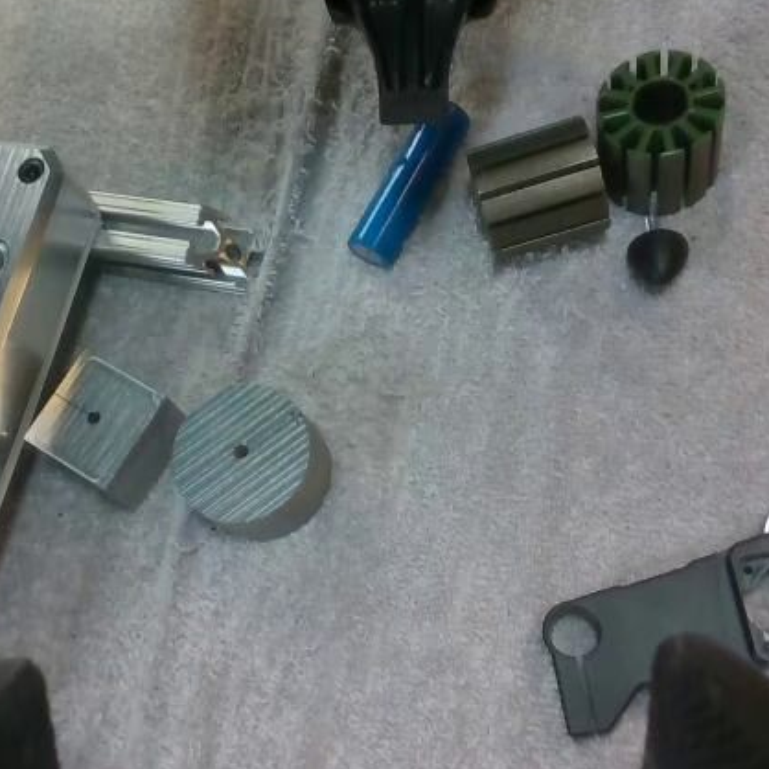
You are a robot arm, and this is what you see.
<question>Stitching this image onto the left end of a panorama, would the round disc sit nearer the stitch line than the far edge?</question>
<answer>No.</answer>
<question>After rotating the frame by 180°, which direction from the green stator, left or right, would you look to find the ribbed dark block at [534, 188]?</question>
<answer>Right.</answer>
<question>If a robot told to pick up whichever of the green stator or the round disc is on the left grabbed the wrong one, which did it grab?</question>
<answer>The green stator.</answer>
